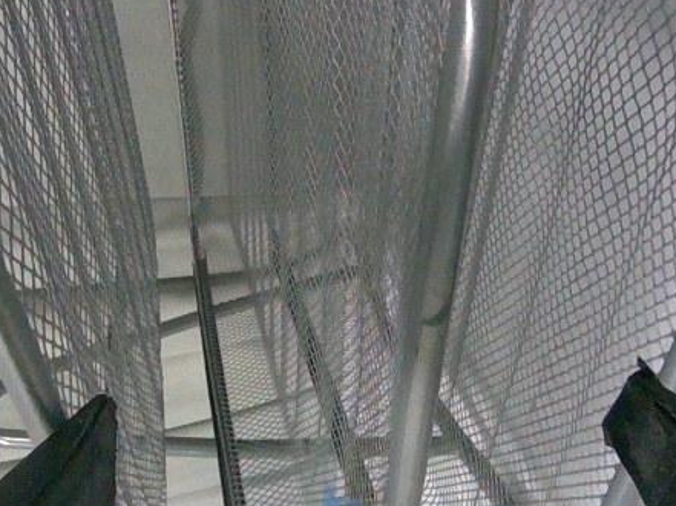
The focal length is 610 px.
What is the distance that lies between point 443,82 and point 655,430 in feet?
0.20

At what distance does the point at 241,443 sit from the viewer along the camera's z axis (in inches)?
10.89

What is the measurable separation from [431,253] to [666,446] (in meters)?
0.04

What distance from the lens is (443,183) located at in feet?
0.28

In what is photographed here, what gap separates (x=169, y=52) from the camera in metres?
0.38

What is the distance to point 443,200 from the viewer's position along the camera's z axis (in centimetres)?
8.7

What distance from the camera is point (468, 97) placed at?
0.08 metres

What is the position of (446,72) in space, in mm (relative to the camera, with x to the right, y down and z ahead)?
(14, -24, 81)

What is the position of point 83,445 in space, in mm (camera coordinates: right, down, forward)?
(-35, 27, 81)

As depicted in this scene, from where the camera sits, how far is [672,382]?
121mm

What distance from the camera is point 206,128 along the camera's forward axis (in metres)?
0.42

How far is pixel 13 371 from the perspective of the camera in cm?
8.6

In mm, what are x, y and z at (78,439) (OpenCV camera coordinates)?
(-36, 26, 81)

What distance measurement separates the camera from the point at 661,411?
0.09 m
